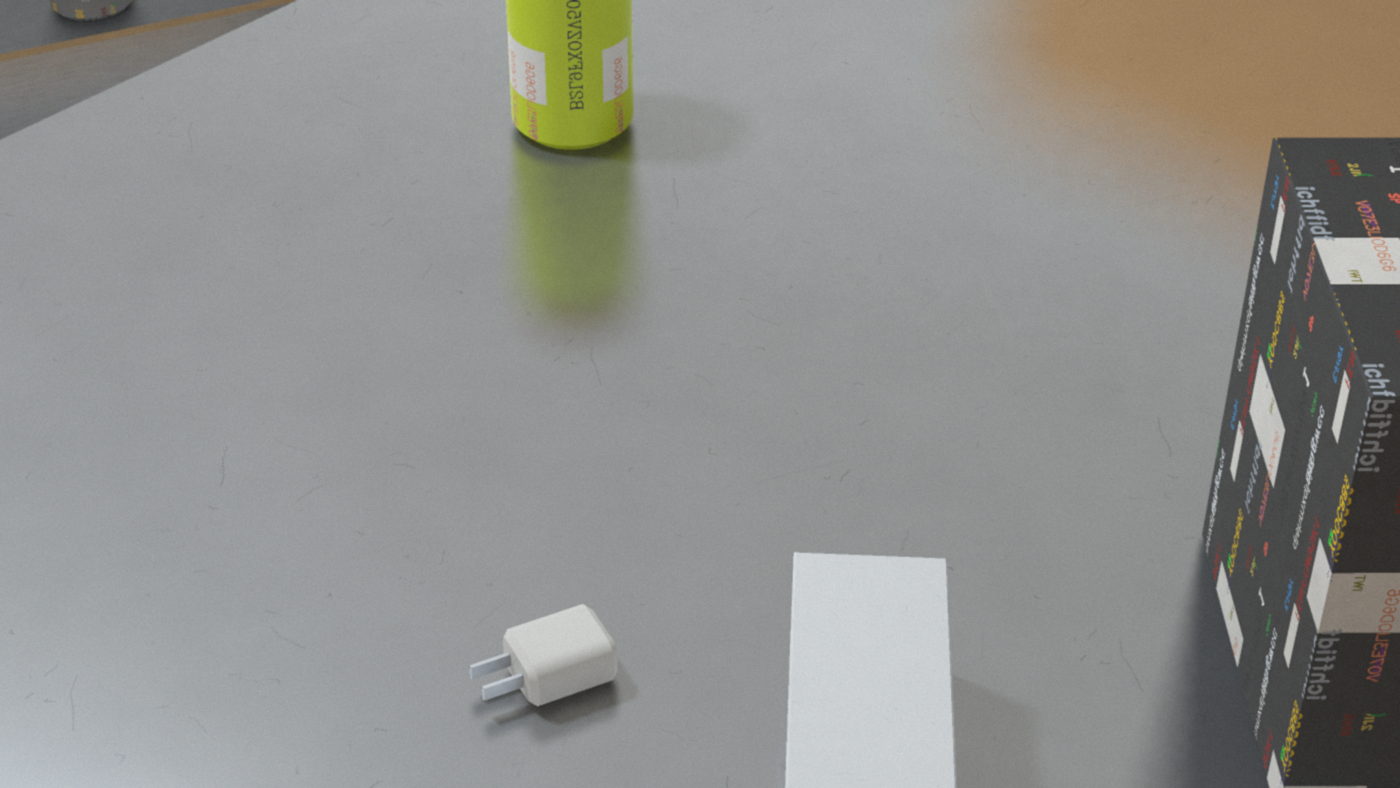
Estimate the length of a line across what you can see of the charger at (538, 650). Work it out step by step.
True span ≈ 3.2 cm
Edges: (529, 622), (556, 699)
Apparent span = √((556 − 529)² + (699 − 622)²) = 82 px
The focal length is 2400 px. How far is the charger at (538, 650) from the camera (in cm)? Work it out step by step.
Distance = focal length × true span ÷ apparent span = 2400 × 3.2 ÷ 82 = 93.7 cm
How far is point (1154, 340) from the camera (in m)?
1.121
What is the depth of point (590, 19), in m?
1.199
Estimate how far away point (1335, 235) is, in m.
0.840
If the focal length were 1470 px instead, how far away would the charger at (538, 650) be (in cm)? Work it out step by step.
Distance = focal length × true span ÷ apparent span = 1470 × 3.2 ÷ 82 = 57.4 cm
